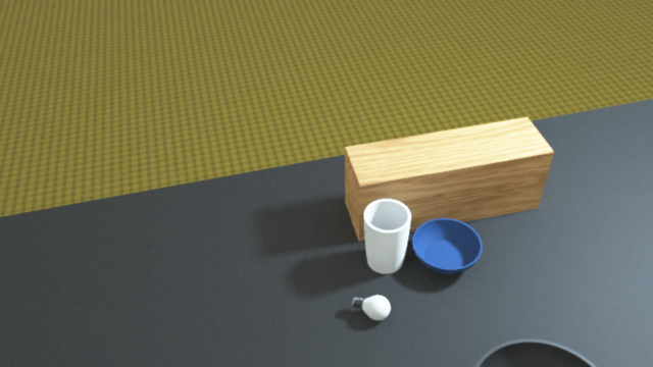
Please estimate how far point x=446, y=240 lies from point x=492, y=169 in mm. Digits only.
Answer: 102
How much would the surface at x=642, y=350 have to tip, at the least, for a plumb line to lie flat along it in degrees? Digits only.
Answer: 90
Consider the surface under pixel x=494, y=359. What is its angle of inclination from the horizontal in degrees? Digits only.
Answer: 67
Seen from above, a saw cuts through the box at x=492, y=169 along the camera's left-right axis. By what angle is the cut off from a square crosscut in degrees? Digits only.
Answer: 79
